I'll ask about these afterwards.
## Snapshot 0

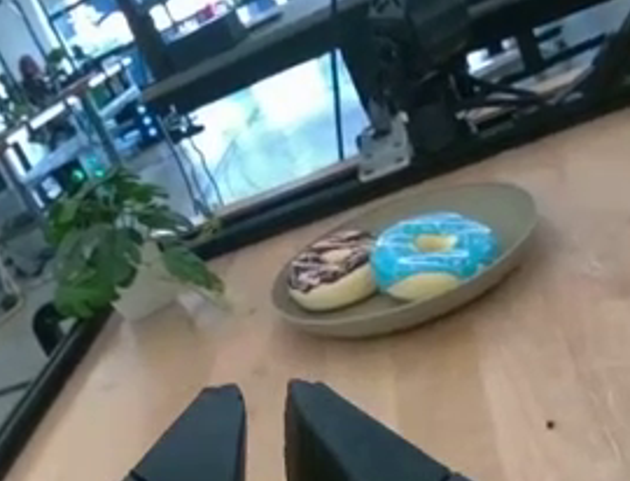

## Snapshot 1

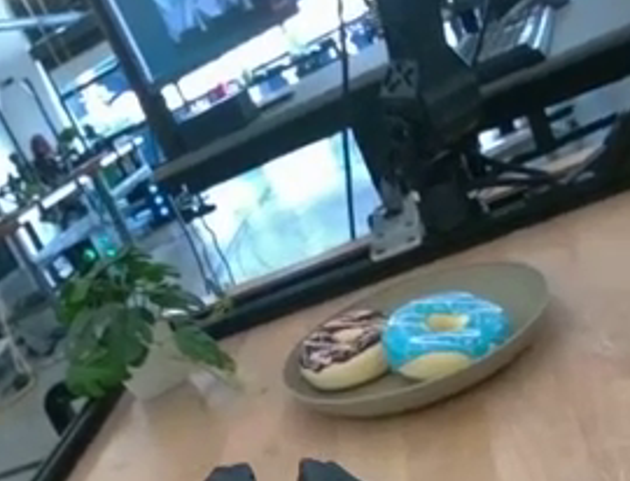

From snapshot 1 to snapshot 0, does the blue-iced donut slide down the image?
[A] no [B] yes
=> [A] no
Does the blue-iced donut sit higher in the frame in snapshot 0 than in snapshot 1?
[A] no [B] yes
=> [B] yes
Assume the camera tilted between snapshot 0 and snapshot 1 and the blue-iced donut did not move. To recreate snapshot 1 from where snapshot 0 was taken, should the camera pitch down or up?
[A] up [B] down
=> [A] up
